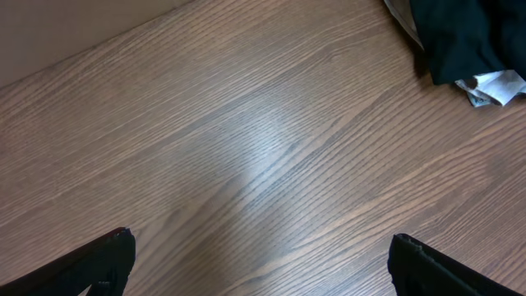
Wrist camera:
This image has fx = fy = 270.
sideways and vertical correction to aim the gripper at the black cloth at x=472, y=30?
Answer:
0.257 meters right and 0.060 meters up
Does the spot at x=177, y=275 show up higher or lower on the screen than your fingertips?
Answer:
lower
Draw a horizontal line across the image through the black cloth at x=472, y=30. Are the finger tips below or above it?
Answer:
below
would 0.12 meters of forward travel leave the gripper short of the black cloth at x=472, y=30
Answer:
yep
